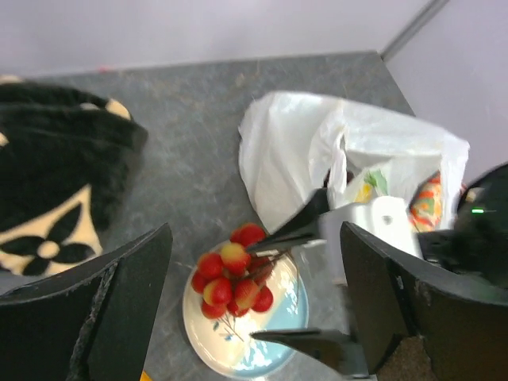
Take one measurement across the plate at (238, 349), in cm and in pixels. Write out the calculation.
Physical size ≈ 20.4 cm
Edges: (186, 335), (308, 311)
Apparent size = √((308 - 186)² + (335 - 311)²) = 124 px
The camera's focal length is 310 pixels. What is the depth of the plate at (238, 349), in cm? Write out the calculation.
Depth = focal length · physical size / apparent size = 310 · 20.4 / 124 = 51.0 cm
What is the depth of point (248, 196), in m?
0.58
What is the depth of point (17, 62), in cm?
47.9
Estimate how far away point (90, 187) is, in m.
0.40
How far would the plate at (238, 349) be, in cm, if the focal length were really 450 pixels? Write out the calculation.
Depth = focal length · physical size / apparent size = 450 · 20.4 / 124 = 74.0 cm
